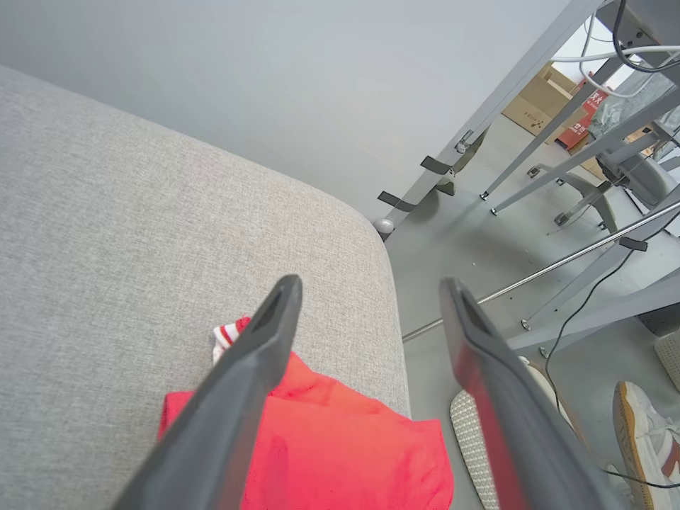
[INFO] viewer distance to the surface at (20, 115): 27.2 centimeters
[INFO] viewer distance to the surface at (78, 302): 21.3 centimeters
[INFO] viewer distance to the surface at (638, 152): 142.0 centimeters
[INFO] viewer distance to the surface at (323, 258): 34.0 centimeters
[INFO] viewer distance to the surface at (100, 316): 21.4 centimeters
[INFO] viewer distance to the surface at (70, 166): 26.4 centimeters
